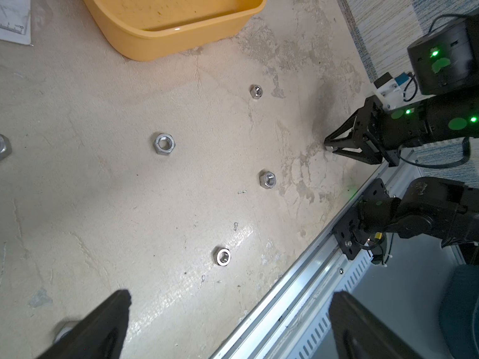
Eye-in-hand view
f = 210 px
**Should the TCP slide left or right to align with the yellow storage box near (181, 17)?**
left

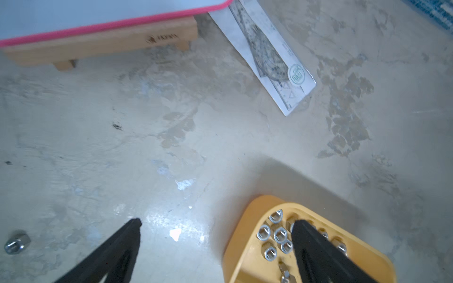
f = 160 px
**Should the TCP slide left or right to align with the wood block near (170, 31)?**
left

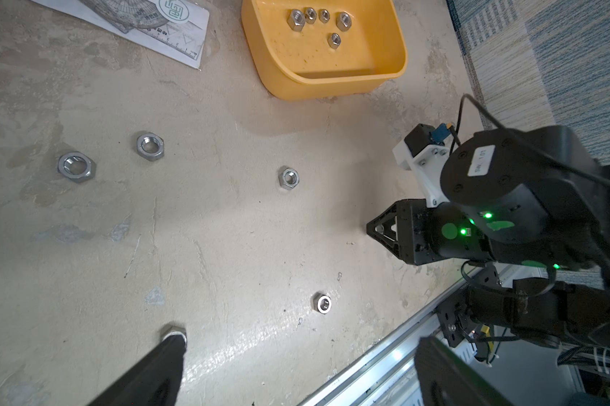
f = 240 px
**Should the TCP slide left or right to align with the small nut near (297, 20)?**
left

